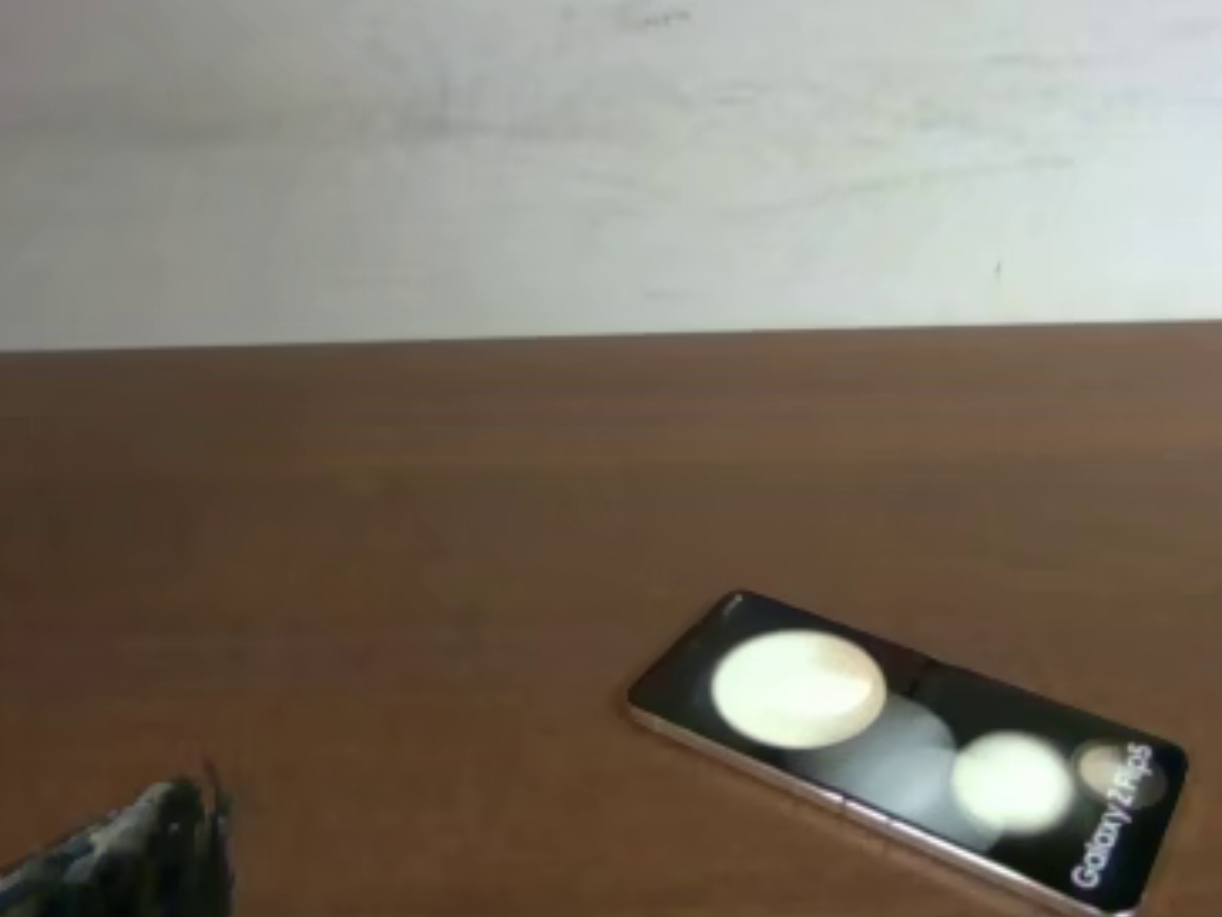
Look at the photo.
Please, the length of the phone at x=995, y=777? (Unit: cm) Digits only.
16.7
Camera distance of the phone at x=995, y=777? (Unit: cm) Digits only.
32.2
